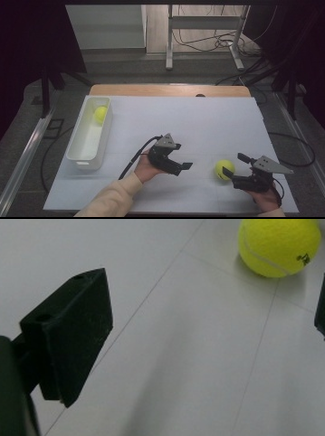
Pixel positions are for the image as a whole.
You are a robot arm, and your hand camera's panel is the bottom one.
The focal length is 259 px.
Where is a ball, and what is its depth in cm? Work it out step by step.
Location: (280, 236)
Endpoints: (238, 237), (320, 237)
Size in the image = 320 - 238 = 82 px
Real size ≈ 6.4 cm
Distance from the camera = focal length * real size / size in the image = 259 * 6.4 / 82 = 20.2 cm
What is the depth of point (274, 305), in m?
0.221
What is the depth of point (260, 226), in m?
0.196
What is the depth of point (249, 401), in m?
0.167
